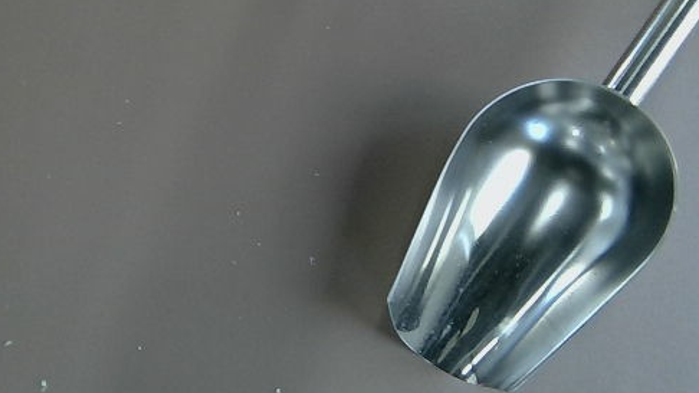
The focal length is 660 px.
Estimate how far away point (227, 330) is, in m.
0.321
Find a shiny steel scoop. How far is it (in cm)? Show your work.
Pixel: (538, 228)
Edges: (509, 91), (673, 200)
Size in the image = √((673 - 509)² + (200 - 91)²) = 197 px
Actual size ≈ 8.3 cm
Distance = focal length × actual size / size in the image = 660 × 8.3 / 197 = 27.8 cm
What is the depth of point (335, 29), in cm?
34.5
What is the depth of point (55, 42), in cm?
34.7
